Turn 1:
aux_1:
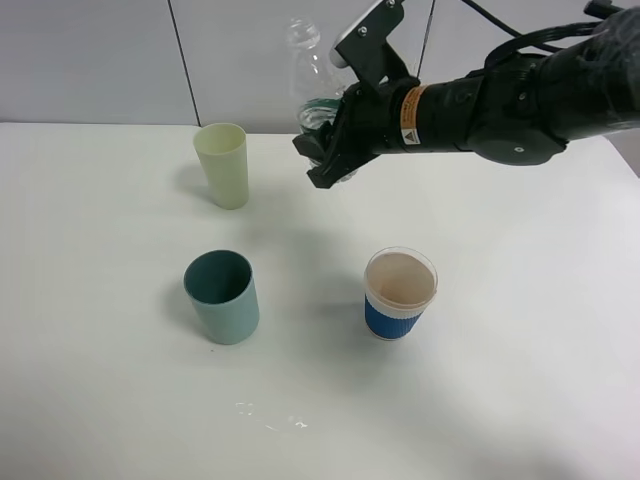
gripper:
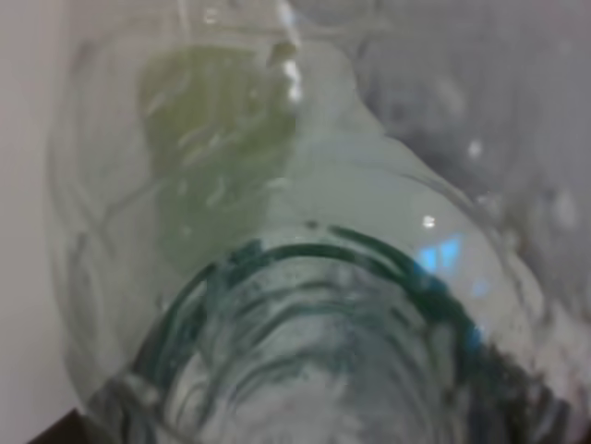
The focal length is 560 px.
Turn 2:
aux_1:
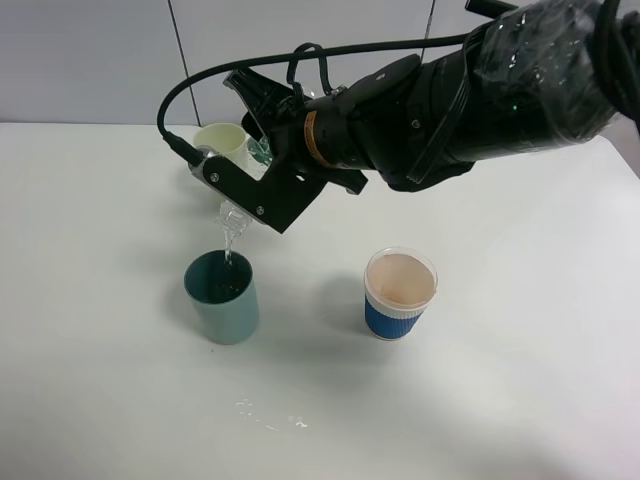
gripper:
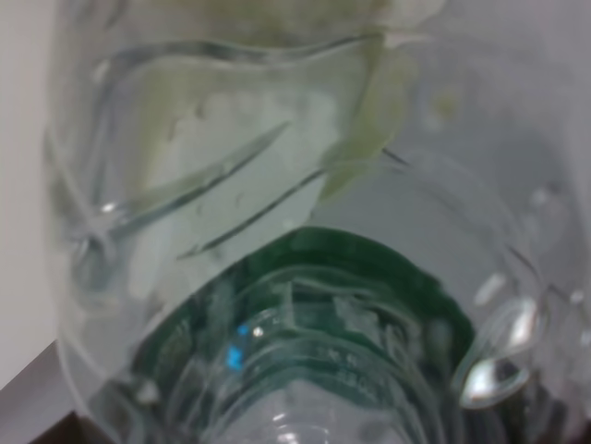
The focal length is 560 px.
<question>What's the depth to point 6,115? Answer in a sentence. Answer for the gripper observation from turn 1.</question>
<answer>I'd say 29.5 centimetres.</answer>
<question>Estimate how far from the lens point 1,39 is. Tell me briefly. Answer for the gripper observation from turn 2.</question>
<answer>18.1 centimetres or so.</answer>
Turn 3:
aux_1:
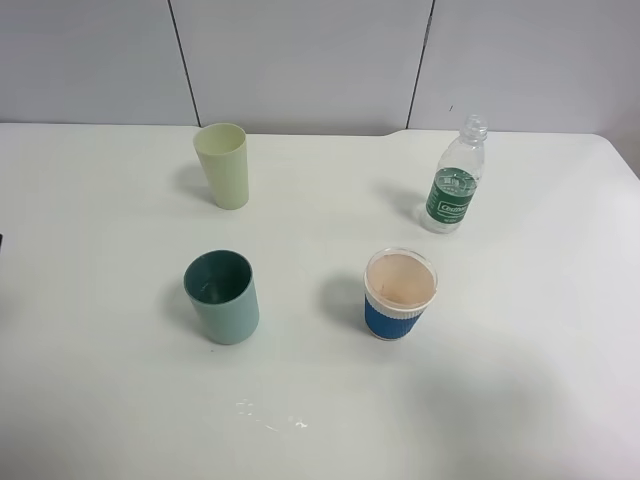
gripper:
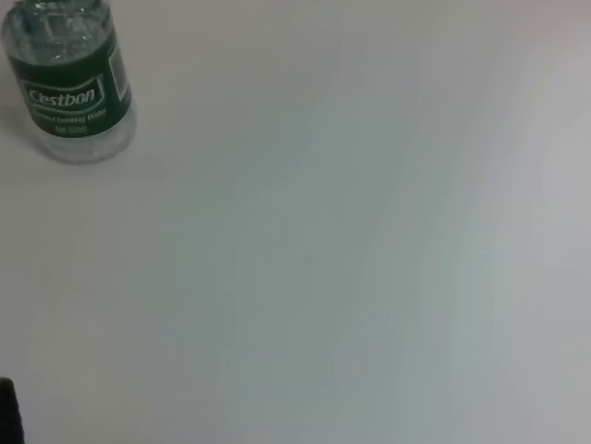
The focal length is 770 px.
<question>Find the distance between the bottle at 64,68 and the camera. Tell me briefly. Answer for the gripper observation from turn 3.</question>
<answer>About 38.7 centimetres from the camera.</answer>
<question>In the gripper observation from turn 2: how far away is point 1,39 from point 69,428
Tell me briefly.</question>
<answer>Just about 14.7 centimetres.</answer>
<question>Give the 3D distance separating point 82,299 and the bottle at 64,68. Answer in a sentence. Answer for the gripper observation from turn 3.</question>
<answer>It's about 11.3 centimetres.</answer>
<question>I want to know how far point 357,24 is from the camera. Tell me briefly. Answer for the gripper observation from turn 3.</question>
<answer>Around 54.4 centimetres.</answer>
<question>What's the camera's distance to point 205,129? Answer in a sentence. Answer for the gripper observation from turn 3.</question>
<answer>I'd say 46.8 centimetres.</answer>
